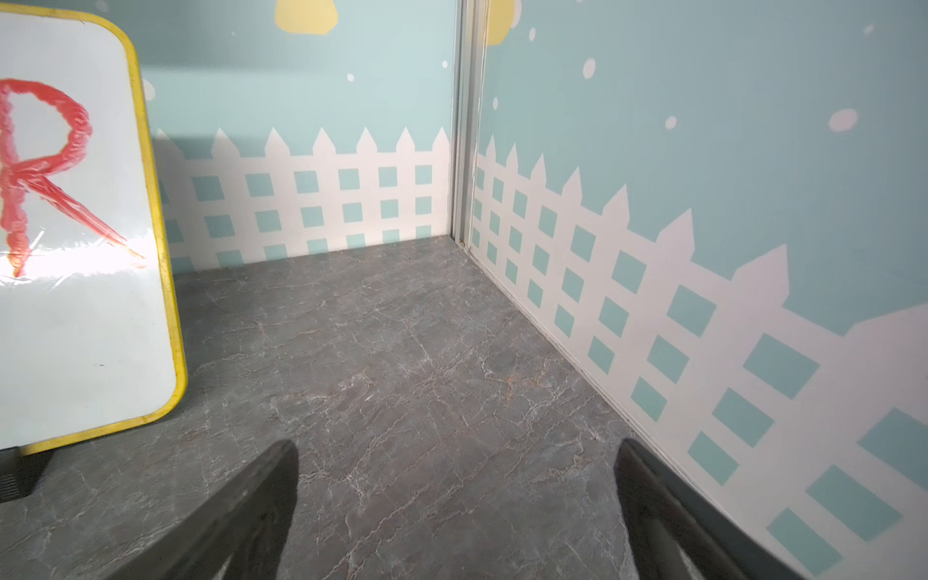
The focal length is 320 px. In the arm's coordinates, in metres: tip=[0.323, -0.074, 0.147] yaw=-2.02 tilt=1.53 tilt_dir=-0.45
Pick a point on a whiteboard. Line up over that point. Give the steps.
Whiteboard: at (92, 353)
Where the gripper would land: below the picture
Error right in the picture ≈ -0.255 m
Error up in the picture ≈ 0.114 m
Picture right, in the arm's axes = (cos(yaw), sin(yaw)) = (cos(-2.02), sin(-2.02)) = (-0.434, -0.901)
Picture up, in the arm's axes = (-sin(yaw), cos(yaw)) = (0.901, -0.434)
Move = error right * picture right + error up * picture up = -0.255 * (-0.434, -0.901) + 0.114 * (0.901, -0.434) = (0.213, 0.180) m
Goal = tip + move = (0.323, -0.074) + (0.213, 0.180) = (0.536, 0.106) m
Distance to move = sqrt(0.213^2 + 0.180^2) = 0.279 m
Lined up already (within 0.02 m)? 0.279 >= 0.02, so no
